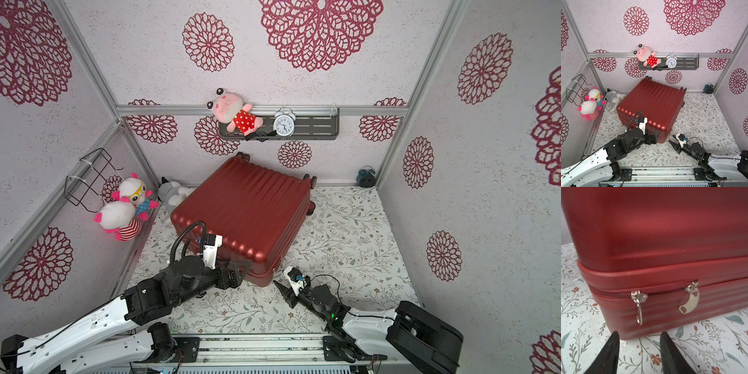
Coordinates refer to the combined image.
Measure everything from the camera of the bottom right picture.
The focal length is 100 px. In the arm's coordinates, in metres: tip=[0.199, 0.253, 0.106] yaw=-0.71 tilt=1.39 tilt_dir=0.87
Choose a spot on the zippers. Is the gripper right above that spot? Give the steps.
Zippers: at (655, 290)
Where the gripper would land: (642, 373)
Offset right in the picture ≈ 0.015 m
Offset up in the picture ≈ 0.024 m
Picture right, in the arm's axes = (cos(yaw), sin(yaw)) = (cos(-0.71), sin(-0.71)) = (0.758, -0.652)
Picture up, in the arm's axes = (-sin(yaw), cos(yaw)) = (0.652, 0.758)
Move = offset right × picture right + offset up × picture up = 0.015 × (0.758, -0.652) + 0.024 × (0.652, 0.758) = (0.027, 0.008) m
Goal = tip + move = (0.199, 0.253) + (0.027, 0.008) = (0.226, 0.261) m
Length of the move = √(0.027² + 0.008²) = 0.028 m
Lined up (within 0.02 m)? 0.028 ≥ 0.02, so no
